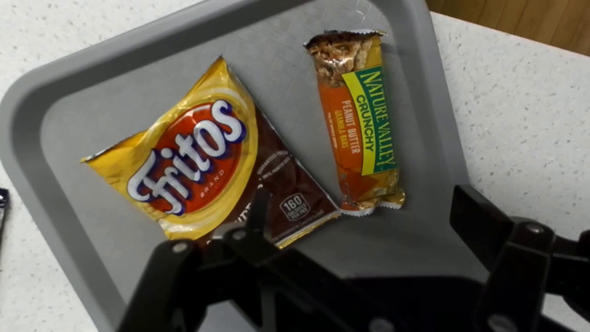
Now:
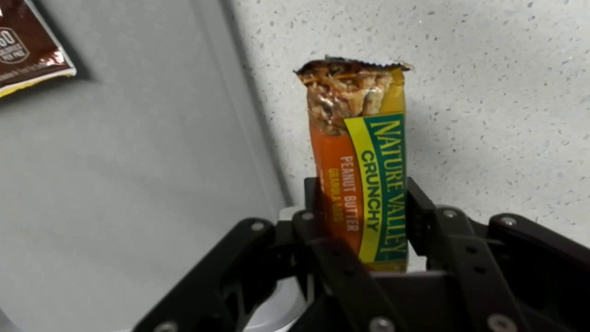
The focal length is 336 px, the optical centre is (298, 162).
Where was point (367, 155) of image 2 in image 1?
moved
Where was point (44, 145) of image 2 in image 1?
hidden
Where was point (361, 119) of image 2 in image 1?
moved
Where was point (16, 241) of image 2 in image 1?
out of view
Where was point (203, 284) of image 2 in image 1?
on the gripper
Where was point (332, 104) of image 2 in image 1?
moved
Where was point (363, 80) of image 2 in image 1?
moved
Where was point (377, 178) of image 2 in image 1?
moved
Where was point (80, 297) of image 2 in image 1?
out of view
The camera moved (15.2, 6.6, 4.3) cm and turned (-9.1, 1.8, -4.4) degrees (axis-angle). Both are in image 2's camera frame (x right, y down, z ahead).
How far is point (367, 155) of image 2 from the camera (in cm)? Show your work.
Same point in image 1: it moved, so can't triangulate
Depth ~ 13.6 cm
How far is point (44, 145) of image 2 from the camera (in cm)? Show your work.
Same point in image 1: hidden, so can't triangulate
Depth ~ 24.1 cm
